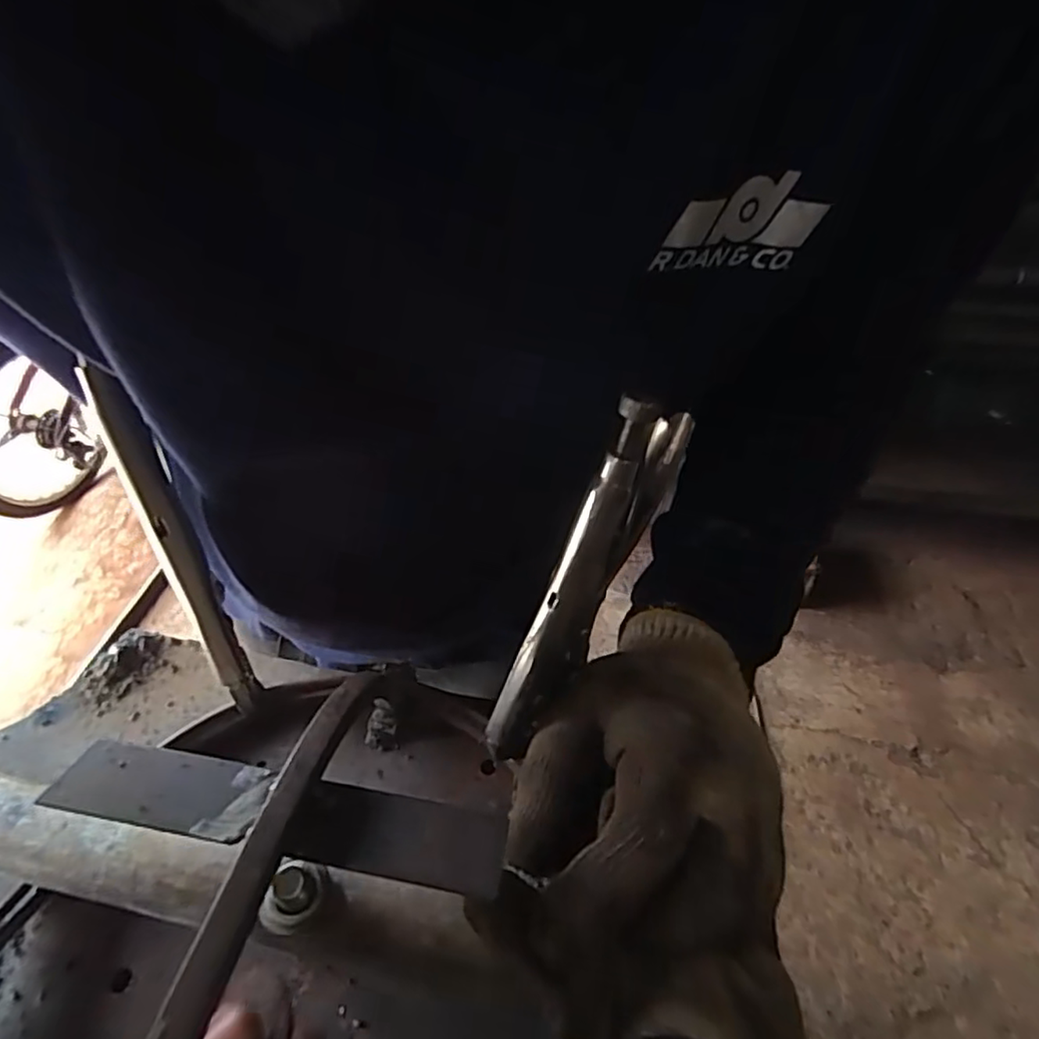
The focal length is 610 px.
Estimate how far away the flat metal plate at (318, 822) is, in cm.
19.0
